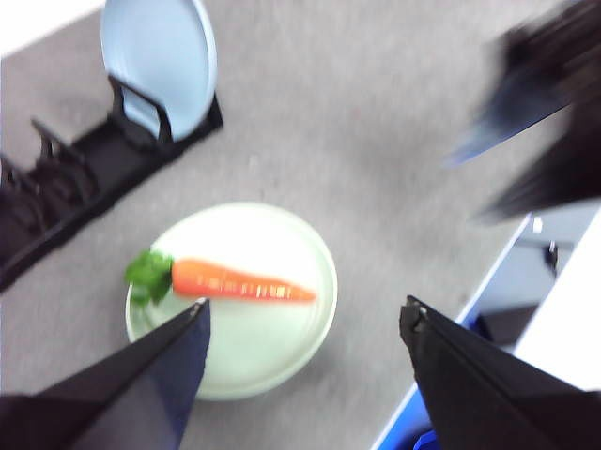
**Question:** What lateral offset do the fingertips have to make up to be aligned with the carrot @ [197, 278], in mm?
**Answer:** Looks like 109 mm left.

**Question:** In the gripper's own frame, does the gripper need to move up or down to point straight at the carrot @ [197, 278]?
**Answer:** Move the gripper down.

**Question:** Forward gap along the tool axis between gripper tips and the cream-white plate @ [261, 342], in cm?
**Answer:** 23 cm more.

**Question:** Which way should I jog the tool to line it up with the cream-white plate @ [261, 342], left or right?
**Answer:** Should be left.

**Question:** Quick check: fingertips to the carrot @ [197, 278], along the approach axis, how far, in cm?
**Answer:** About 26 cm.

